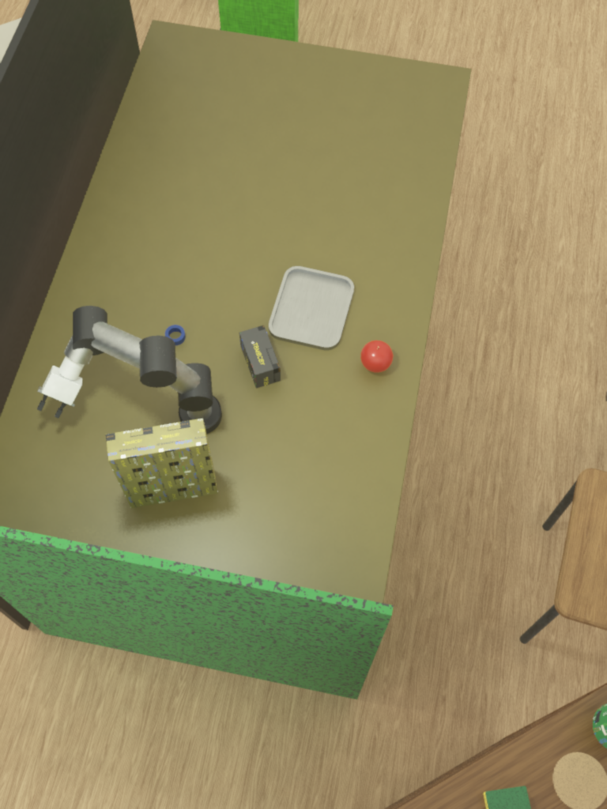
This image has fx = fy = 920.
farther from camera (the tray near (311,308) vs the box near (163,463)) ... the tray
estimated depth of pixel (334,328) ... 2.27m
pixel (360,777) or pixel (477,185) farther away ... pixel (477,185)
viewer distance to pixel (381,484) ... 2.09m
